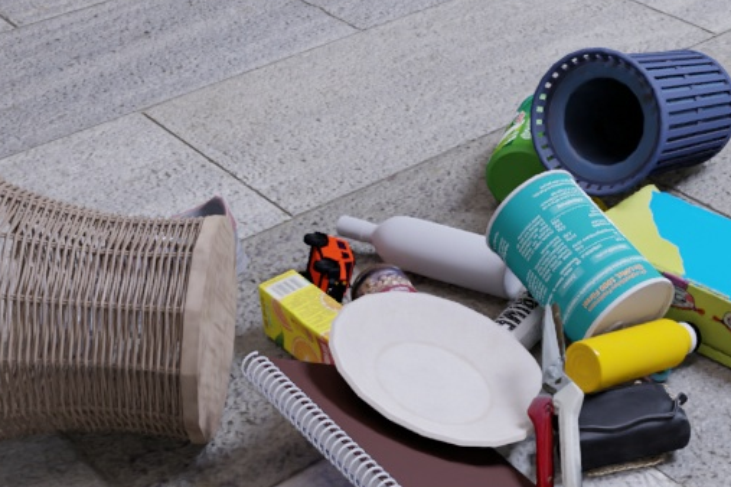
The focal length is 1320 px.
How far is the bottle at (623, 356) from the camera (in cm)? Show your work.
Edge pixels: (565, 372), (697, 333)
Physical size ≈ 11.7 cm
Apparent size = √((697 - 565)² + (372 - 333)²) = 138 px
Distance = focal length · physical size / apparent size = 1320 · 11.7 / 138 = 111.9 cm
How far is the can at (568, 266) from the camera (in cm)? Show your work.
Edge pixels: (518, 186), (645, 322)
Physical size ≈ 16.4 cm
Apparent size = √((645 - 518)² + (322 - 186)²) = 186 px
Distance = focal length · physical size / apparent size = 1320 · 16.4 / 186 = 116.4 cm
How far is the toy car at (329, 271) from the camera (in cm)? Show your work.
Edge pixels: (335, 236), (335, 300)
Physical size ≈ 6.1 cm
Apparent size = 300 - 236 = 64 px
Distance = focal length · physical size / apparent size = 1320 · 6.1 / 64 = 125.8 cm
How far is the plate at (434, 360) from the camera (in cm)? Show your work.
Edge pixels: (329, 329), (535, 398)
Physical size ≈ 17.6 cm
Apparent size = √((535 - 329)² + (398 - 329)²) = 217 px
Distance = focal length · physical size / apparent size = 1320 · 17.6 / 217 = 107.1 cm
